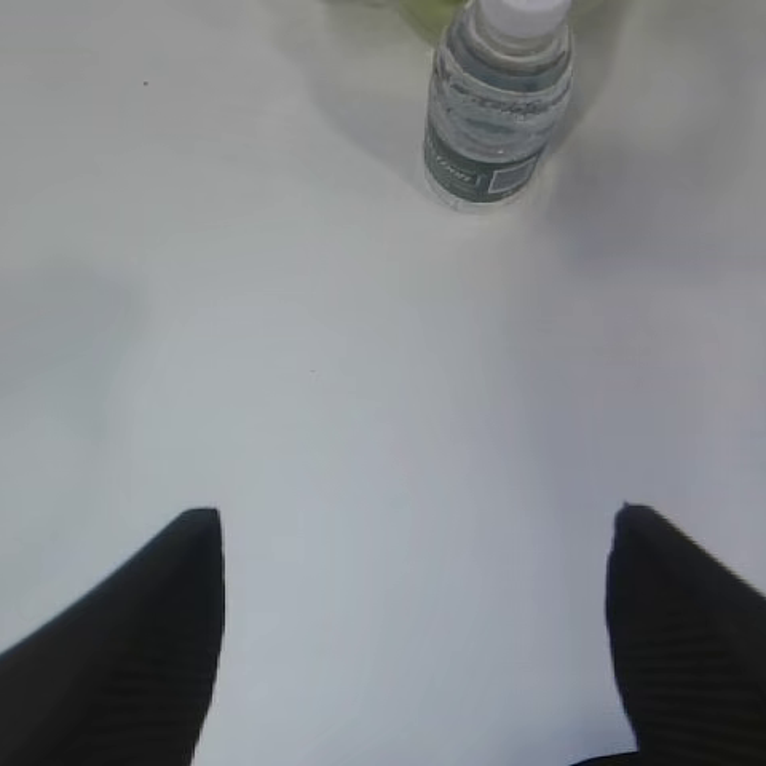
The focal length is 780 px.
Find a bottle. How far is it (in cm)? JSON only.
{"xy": [503, 59], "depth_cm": 28.9}
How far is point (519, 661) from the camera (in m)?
0.397
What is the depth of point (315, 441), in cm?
41.3
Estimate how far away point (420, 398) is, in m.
0.416
